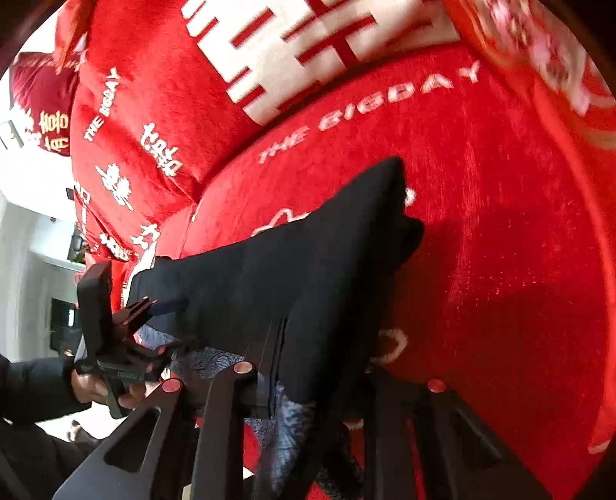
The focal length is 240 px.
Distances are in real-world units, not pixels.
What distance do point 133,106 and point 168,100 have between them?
12.4cm

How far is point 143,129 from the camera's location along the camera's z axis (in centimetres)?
37.2

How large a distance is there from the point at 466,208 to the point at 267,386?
15.2 centimetres

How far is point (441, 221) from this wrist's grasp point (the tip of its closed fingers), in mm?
110

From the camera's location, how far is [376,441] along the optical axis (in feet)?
0.16

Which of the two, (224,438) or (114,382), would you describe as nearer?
(224,438)

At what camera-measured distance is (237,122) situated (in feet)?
1.06

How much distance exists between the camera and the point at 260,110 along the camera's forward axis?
297 mm

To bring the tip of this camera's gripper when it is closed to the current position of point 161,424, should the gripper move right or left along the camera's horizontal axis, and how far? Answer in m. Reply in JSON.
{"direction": "left", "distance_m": 0.044}

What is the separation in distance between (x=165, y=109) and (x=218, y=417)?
47.8 cm

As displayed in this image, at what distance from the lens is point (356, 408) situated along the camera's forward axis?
7.5 cm

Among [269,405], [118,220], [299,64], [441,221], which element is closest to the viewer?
[269,405]

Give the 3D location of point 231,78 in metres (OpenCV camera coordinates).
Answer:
(-0.102, -0.264, 0.255)

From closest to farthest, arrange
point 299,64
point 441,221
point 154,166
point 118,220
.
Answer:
point 441,221, point 299,64, point 154,166, point 118,220

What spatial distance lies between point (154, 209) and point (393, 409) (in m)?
0.80

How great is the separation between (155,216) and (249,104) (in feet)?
1.88

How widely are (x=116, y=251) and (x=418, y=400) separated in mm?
1631

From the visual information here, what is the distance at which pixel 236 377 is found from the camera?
0.251 ft

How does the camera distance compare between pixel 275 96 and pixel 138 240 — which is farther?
pixel 138 240

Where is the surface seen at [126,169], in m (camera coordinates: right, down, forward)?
(-0.504, -0.266, 0.506)

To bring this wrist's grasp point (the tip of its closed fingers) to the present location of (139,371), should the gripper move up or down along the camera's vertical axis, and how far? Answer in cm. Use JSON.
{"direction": "down", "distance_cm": 6.6}

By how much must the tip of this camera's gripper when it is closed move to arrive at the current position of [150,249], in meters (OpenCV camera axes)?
(-0.616, -0.086, 0.690)

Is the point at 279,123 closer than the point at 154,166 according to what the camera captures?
Yes

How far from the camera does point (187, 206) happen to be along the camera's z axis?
595 mm

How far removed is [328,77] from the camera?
235 mm

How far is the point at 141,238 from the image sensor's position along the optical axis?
2.863 ft

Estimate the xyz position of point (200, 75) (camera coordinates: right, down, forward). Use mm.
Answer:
(-156, -286, 256)
